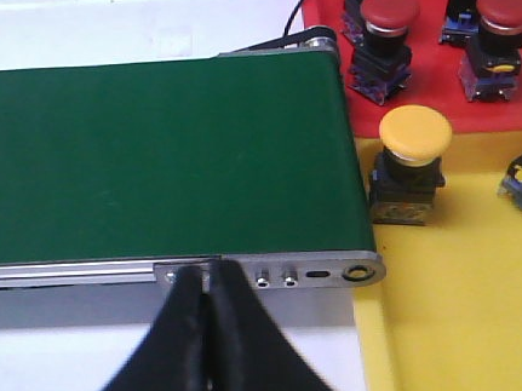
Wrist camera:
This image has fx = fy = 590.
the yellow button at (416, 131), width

3.5 centimeters

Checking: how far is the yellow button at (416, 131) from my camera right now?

32.3 centimeters

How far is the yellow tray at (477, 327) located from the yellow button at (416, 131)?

11.2 centimeters

